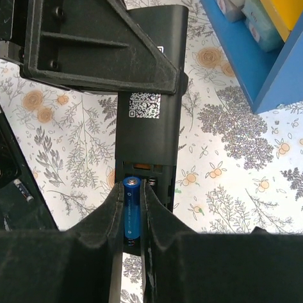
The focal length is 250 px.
1. How far from the camera would you say the blue battery seen at column 132, row 215 is?
143 mm, roughly.
2. Can you confirm the jaws are lined up with the remote control seen at column 148, row 137 to within 10 mm?
No
3. Estimate how far from the lens the remote control seen at column 148, row 137 is.
It's about 144 mm away.
